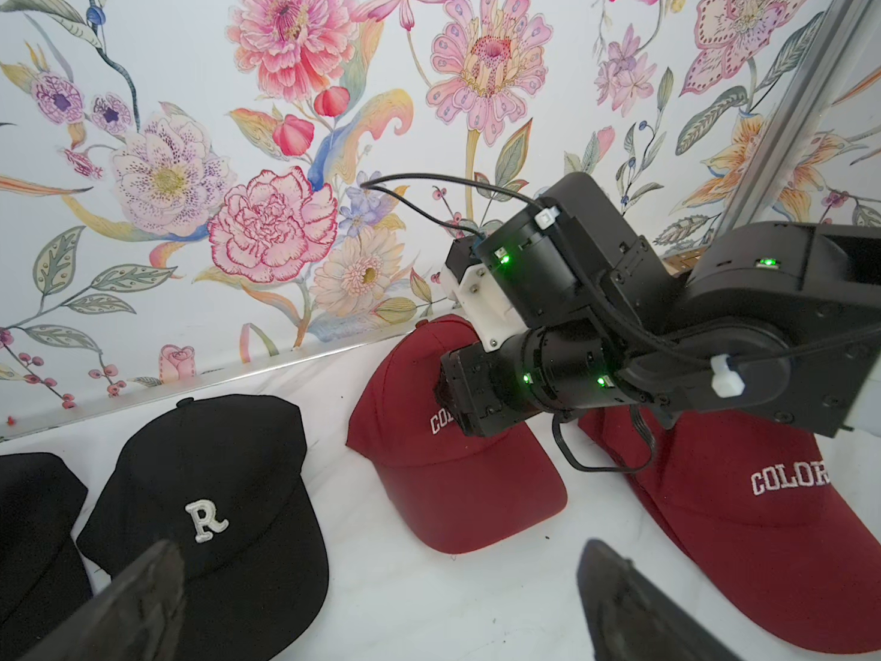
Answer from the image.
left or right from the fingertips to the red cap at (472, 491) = right
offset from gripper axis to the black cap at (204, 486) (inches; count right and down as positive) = [-5.6, 6.4]
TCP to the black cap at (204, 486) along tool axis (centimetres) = 17.8
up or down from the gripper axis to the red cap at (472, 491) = down
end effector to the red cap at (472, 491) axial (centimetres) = 19.9
